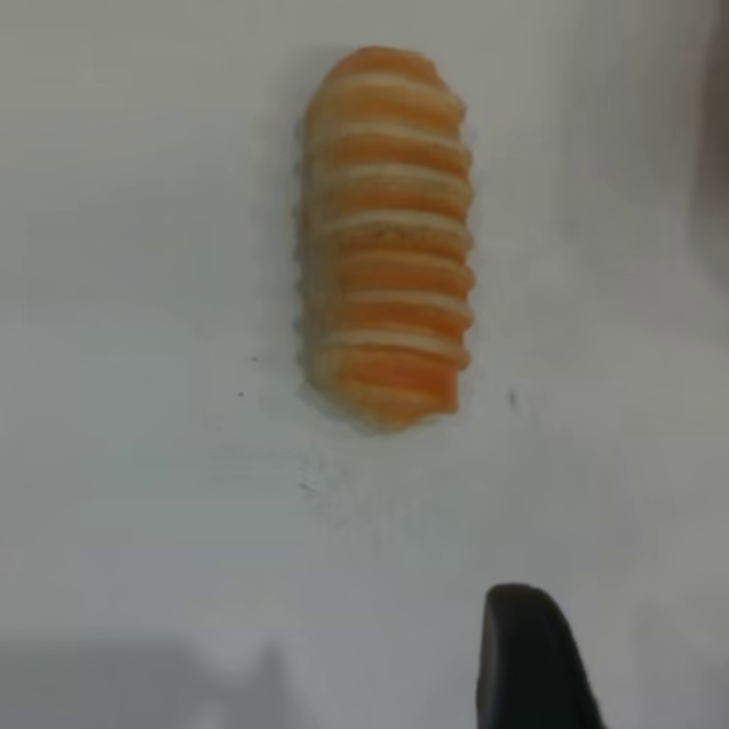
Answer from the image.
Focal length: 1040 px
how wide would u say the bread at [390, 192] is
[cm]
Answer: Best guess: 6.2 cm.
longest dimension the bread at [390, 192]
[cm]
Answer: I make the bread at [390, 192] about 14.8 cm.
